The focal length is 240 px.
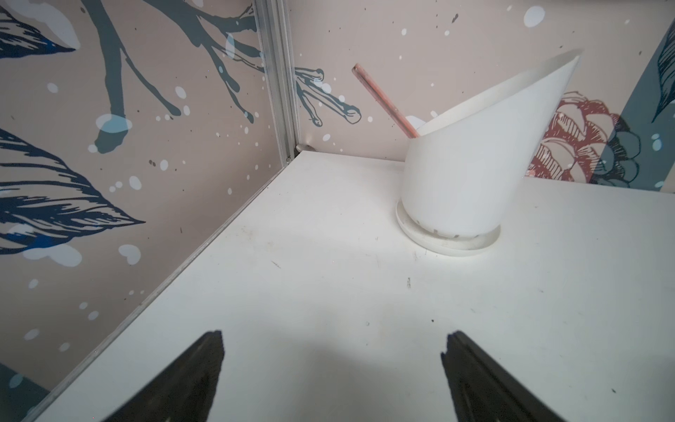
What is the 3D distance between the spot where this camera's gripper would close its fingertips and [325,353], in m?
0.12

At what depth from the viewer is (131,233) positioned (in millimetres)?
274

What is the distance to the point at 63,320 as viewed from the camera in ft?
0.75

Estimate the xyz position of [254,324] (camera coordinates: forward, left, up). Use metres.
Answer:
(0.215, 0.072, -0.100)

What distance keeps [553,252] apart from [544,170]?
0.729 feet

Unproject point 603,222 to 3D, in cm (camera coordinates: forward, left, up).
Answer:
(29.5, -33.6, -1.9)

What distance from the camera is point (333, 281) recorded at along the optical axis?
0.807 ft

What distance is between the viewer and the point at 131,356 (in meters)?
0.20

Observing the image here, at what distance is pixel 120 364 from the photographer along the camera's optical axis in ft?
0.64

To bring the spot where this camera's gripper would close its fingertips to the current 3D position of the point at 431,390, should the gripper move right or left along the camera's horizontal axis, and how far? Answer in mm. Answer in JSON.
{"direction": "right", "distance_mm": 70}

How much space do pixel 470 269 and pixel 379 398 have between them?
0.15m

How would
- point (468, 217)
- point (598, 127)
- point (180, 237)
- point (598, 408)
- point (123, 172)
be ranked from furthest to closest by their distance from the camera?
point (598, 127) > point (180, 237) > point (123, 172) > point (468, 217) > point (598, 408)

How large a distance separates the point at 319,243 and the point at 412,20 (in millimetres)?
362

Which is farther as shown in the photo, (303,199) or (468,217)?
(303,199)

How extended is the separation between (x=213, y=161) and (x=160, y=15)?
0.17 m

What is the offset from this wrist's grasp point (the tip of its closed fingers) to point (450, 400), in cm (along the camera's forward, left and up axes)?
(7.0, -8.1, -7.7)

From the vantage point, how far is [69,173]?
0.717ft

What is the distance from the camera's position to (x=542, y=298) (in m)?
0.22

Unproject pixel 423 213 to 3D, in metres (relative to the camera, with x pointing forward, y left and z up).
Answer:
(0.249, -0.095, -0.007)

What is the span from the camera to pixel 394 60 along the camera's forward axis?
1.352ft

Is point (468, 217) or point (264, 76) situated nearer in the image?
point (468, 217)

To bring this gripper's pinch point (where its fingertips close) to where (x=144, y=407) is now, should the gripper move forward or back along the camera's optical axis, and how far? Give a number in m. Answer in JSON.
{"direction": "back", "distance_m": 0.035}

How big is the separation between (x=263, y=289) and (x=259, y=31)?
0.41 meters

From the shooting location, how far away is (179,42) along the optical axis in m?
0.29

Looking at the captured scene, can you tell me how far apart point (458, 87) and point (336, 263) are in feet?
1.16

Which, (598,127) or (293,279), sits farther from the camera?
(598,127)

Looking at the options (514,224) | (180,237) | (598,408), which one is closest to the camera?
(598,408)
